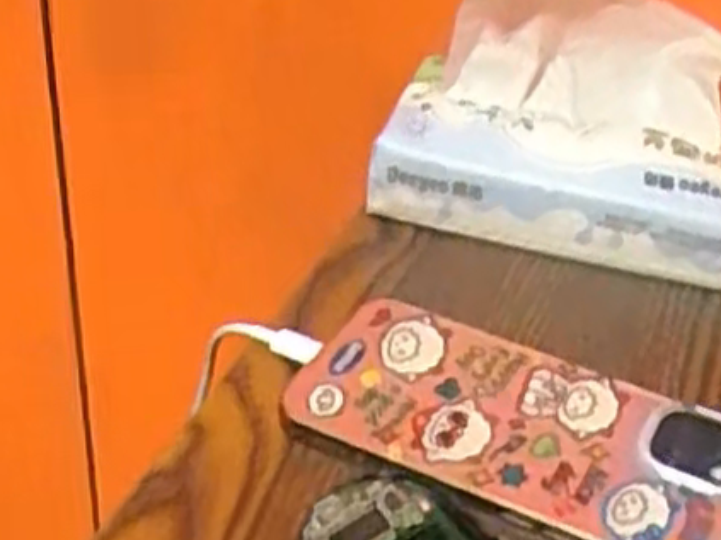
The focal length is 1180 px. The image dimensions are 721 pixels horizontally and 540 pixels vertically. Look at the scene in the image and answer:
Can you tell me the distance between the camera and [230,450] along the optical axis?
373mm

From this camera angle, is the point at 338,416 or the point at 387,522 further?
the point at 338,416

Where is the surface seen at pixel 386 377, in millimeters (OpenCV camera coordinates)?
(8, 35, 383)

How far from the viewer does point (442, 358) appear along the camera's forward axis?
1.283ft

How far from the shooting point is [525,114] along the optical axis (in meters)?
0.447

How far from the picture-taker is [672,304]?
434mm

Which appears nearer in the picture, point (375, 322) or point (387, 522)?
point (387, 522)

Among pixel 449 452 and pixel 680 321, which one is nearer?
pixel 449 452

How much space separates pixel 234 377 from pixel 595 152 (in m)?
0.157

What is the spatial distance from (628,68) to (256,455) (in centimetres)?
21.8

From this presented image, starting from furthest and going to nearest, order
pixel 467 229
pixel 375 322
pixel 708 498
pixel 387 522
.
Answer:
1. pixel 467 229
2. pixel 375 322
3. pixel 708 498
4. pixel 387 522

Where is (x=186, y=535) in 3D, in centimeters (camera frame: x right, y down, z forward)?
(-5.0, 7.7, 34.7)

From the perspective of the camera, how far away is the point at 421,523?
0.303 m

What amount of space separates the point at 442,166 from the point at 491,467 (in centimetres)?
13.0

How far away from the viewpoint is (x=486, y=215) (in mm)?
450

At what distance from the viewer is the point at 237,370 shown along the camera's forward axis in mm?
399

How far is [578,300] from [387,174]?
0.086 meters

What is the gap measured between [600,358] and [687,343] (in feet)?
0.109

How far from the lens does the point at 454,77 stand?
1.528 ft

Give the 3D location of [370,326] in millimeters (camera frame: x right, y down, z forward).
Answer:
(4, 19, 404)

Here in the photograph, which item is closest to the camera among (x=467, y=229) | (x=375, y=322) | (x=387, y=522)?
(x=387, y=522)

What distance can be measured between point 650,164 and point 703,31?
2.59 inches

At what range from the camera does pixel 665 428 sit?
0.370 metres
